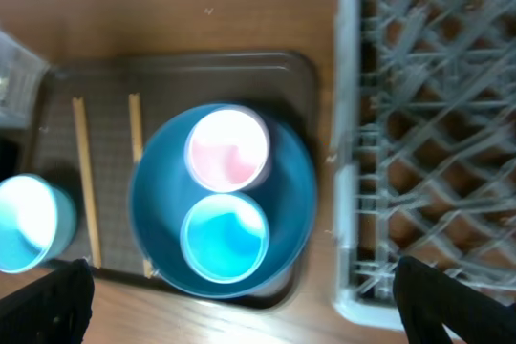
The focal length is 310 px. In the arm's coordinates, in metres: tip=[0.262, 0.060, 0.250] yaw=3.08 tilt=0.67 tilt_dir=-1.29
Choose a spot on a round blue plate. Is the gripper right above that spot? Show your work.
Round blue plate: at (165, 191)
Spot straight below the gripper: (293, 249)
Gap right in the image: about -0.152 m
Gap up in the image: about 0.064 m
Image right, in the arm's axes = (cos(yaw), sin(yaw)) = (cos(3.08), sin(3.08)) = (-0.998, 0.062)
Image up, in the arm's axes = (-sin(yaw), cos(yaw)) = (-0.062, -0.998)
Move = gap right * image right + gap up * image up = -0.152 * (-0.998, 0.062) + 0.064 * (-0.062, -0.998) = (0.148, -0.073) m
Target = tip + move = (0.262, 0.060) + (0.148, -0.073) = (0.410, -0.013) m
Distance to move = sqrt(0.148^2 + (-0.073)^2) = 0.165 m
Lined up (within 0.02 m)? 0.165 >= 0.02, so no
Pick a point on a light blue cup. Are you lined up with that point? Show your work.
Light blue cup: at (27, 215)
Spot straight below the gripper: (293, 249)
Gap right in the image: about -0.370 m
Gap up in the image: about 0.037 m
Image right, in the arm's axes = (cos(yaw), sin(yaw)) = (cos(3.08), sin(3.08)) = (-0.998, 0.062)
Image up, in the arm's axes = (-sin(yaw), cos(yaw)) = (-0.062, -0.998)
Move = gap right * image right + gap up * image up = -0.370 * (-0.998, 0.062) + 0.037 * (-0.062, -0.998) = (0.367, -0.060) m
Target = tip + move = (0.262, 0.060) + (0.367, -0.060) = (0.629, 0.000) m
Distance to move = sqrt(0.367^2 + (-0.060)^2) = 0.372 m
Lined up (within 0.02 m)? 0.372 >= 0.02, so no
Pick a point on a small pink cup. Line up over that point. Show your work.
Small pink cup: at (229, 141)
Spot straight below the gripper: (293, 249)
Gap right in the image: about -0.056 m
Gap up in the image: about 0.103 m
Image right, in the arm's axes = (cos(yaw), sin(yaw)) = (cos(3.08), sin(3.08)) = (-0.998, 0.062)
Image up, in the arm's axes = (-sin(yaw), cos(yaw)) = (-0.062, -0.998)
Move = gap right * image right + gap up * image up = -0.056 * (-0.998, 0.062) + 0.103 * (-0.062, -0.998) = (0.050, -0.106) m
Target = tip + move = (0.262, 0.060) + (0.050, -0.106) = (0.312, -0.046) m
Distance to move = sqrt(0.050^2 + (-0.106)^2) = 0.117 m
Lined up before the move (within 0.02 m)? 0.117 >= 0.02, so no
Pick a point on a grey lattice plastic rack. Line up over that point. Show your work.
Grey lattice plastic rack: at (437, 158)
Spot straight below the gripper: (293, 249)
Gap right in the image: about 0.143 m
Gap up in the image: about 0.089 m
Image right, in the arm's axes = (cos(yaw), sin(yaw)) = (cos(3.08), sin(3.08)) = (-0.998, 0.062)
Image up, in the arm's axes = (-sin(yaw), cos(yaw)) = (-0.062, -0.998)
Move = gap right * image right + gap up * image up = 0.143 * (-0.998, 0.062) + 0.089 * (-0.062, -0.998) = (-0.148, -0.080) m
Target = tip + move = (0.262, 0.060) + (-0.148, -0.080) = (0.114, -0.020) m
Distance to move = sqrt((-0.148)^2 + (-0.080)^2) = 0.168 m
Lined up before the move (within 0.02 m)? 0.168 >= 0.02, so no
